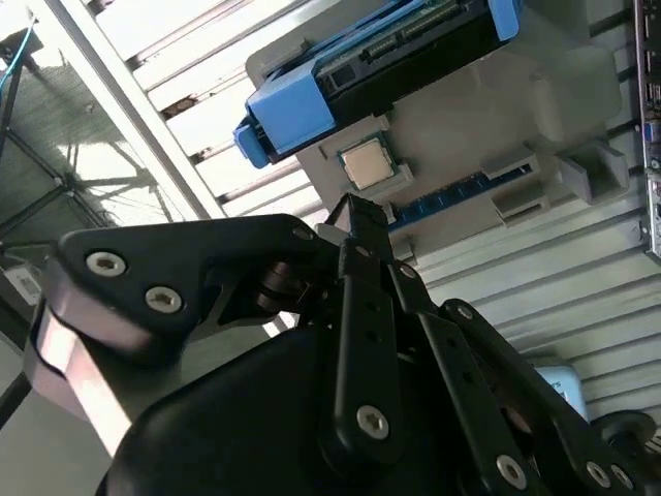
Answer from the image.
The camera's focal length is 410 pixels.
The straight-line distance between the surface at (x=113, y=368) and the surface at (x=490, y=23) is 15.3 cm.
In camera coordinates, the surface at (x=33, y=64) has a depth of 106.5 cm.
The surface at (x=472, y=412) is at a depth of 7.6 cm.
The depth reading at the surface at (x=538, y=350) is 43.2 cm.
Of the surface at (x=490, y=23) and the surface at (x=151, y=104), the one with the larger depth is the surface at (x=151, y=104).
